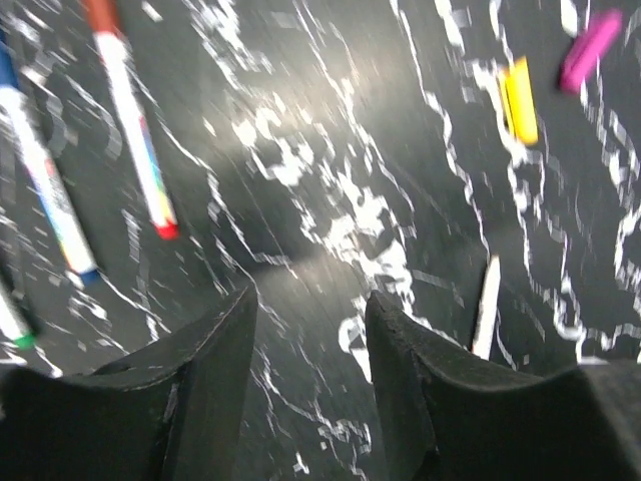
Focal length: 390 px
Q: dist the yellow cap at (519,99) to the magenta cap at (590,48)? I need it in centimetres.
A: 4.8 cm
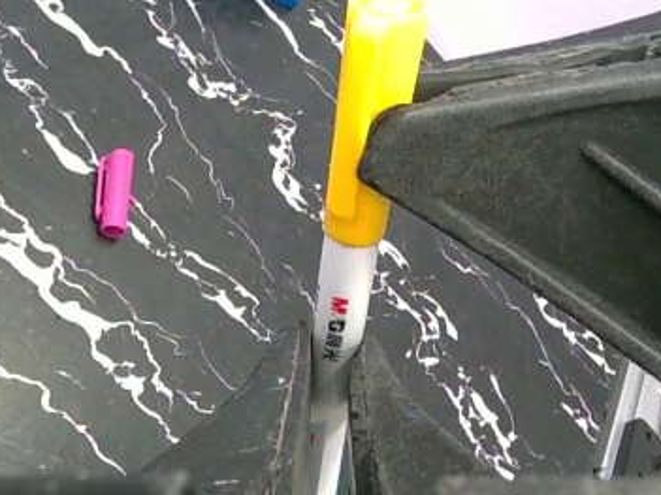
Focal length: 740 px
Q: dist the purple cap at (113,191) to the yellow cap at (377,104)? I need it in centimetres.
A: 23.7 cm
